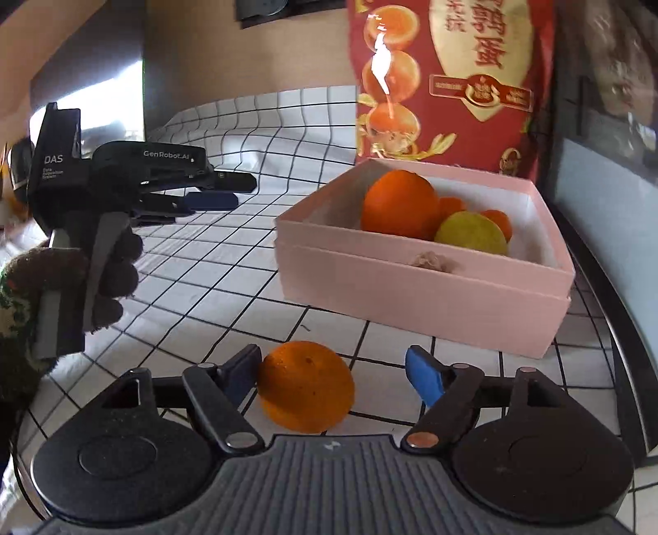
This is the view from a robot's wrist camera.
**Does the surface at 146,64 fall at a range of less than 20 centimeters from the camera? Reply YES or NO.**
NO

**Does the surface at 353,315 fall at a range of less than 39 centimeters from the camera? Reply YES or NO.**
YES

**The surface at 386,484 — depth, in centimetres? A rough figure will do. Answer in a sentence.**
The z-distance from the camera to the surface at 386,484 is 4 centimeters.

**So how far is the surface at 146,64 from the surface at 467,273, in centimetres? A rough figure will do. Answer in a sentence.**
In the real scene, the surface at 146,64 and the surface at 467,273 are separated by 78 centimeters, point to point.

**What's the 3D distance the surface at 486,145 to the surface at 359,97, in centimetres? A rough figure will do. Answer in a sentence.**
The distance from the surface at 486,145 to the surface at 359,97 is 19 centimeters.

